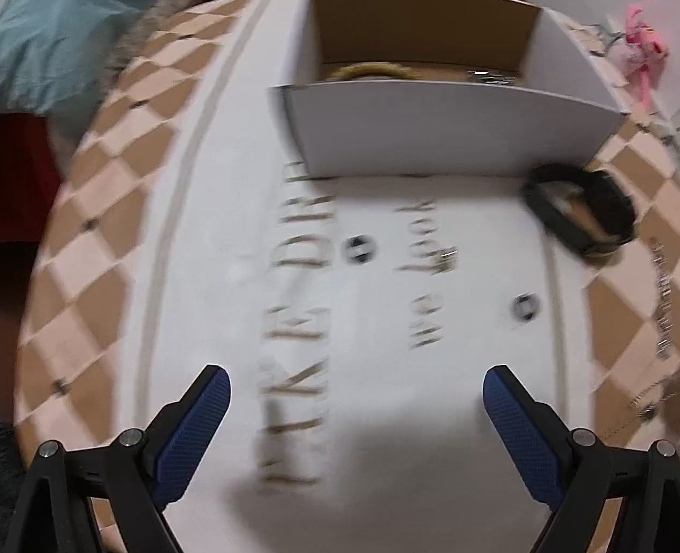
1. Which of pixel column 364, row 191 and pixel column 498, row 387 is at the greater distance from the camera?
pixel column 364, row 191
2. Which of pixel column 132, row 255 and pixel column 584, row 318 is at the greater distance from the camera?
pixel column 132, row 255
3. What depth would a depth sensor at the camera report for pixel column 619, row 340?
about 14.1 cm
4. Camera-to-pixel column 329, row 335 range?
about 15.8 cm
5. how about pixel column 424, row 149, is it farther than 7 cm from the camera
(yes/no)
yes
